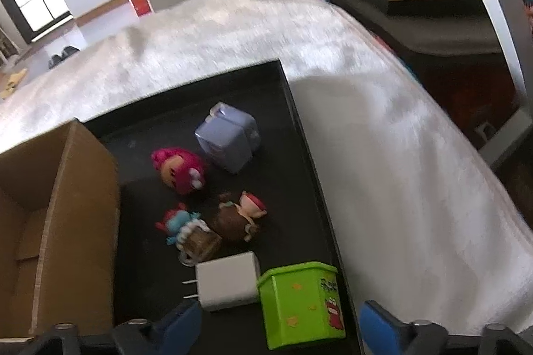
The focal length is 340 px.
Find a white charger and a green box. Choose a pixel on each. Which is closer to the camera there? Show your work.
White charger: pixel (228, 285), depth ≈ 23.5 cm
Green box: pixel (303, 306), depth ≈ 19.5 cm
Comparison: 19.5 < 23.5
Closer: green box
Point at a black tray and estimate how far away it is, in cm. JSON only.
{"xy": [317, 196], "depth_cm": 26.5}
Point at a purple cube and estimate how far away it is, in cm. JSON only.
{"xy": [228, 141], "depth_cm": 27.3}
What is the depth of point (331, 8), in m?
0.42
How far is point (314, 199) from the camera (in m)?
0.28
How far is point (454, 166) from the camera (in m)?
0.26
